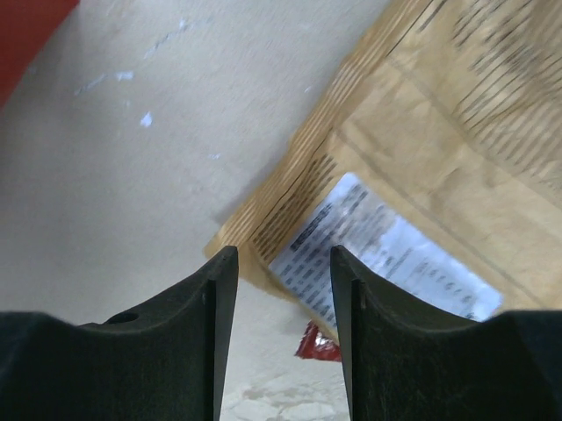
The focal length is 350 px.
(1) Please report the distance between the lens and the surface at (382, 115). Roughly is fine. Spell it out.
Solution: One hundred forty-four millimetres.
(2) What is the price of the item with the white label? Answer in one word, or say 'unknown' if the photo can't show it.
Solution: Unknown
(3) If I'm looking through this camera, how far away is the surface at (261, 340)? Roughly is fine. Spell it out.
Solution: Two hundred forty-three millimetres.
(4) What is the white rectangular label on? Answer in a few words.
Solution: On a tan, paper-like packet
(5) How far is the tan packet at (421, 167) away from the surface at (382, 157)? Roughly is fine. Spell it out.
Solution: Eighteen millimetres.
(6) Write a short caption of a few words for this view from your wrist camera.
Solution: Gripper above a labelled tan packet
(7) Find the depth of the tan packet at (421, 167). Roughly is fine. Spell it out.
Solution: One hundred forty-nine millimetres.
